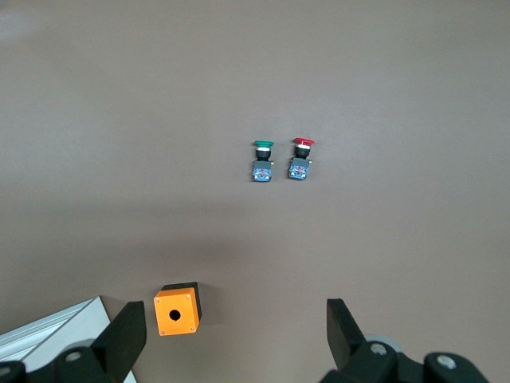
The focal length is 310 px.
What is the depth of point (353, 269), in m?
0.64
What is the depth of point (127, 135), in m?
0.62
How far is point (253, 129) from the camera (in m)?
0.61
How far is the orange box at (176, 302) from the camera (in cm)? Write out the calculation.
Physical size ≈ 9.7 cm
Edges: (174, 284), (181, 334)
Size in pixels = √((181 - 174)² + (334 - 284)²) = 50 px
Depth = focal length · physical size / size in pixels = 310 · 9.7 / 50 = 60.1 cm
